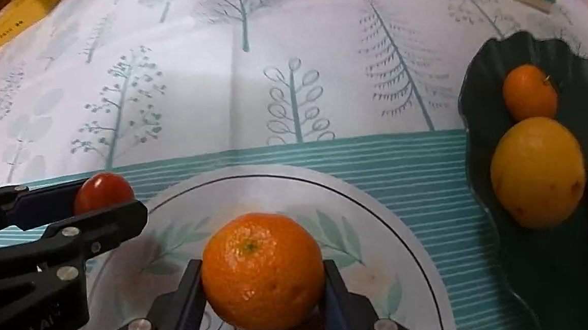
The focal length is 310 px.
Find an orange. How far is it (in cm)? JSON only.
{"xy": [261, 273], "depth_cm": 9.2}
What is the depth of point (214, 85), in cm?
20.7
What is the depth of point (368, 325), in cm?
7.7
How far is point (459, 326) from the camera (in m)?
0.116
